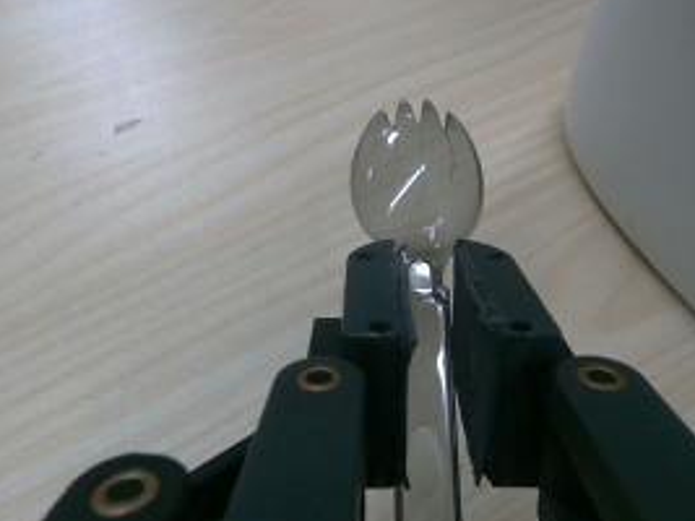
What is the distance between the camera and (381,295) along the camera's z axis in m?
0.090

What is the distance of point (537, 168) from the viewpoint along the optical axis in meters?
0.203

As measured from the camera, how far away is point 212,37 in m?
0.239

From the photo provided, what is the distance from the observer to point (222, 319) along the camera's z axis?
0.561ft

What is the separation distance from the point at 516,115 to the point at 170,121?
0.433 ft

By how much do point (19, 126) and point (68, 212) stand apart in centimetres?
4.7

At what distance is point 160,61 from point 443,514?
0.209 metres

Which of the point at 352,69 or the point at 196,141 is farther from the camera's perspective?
the point at 352,69

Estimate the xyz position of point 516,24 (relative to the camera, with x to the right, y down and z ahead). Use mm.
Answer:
(76, -106, 247)

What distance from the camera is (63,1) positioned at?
9.88 inches

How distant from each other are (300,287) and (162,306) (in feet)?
0.136

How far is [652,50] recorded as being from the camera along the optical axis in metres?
0.145

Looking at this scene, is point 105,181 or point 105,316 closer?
point 105,316

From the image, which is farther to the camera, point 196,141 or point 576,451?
point 196,141

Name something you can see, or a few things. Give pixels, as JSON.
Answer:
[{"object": "clear plastic spork", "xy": [415, 175]}]

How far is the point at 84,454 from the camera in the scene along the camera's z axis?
0.494 ft

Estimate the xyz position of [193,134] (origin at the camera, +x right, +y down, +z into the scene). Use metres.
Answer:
(-0.056, -0.046, 0.209)

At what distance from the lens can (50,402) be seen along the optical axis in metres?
0.157
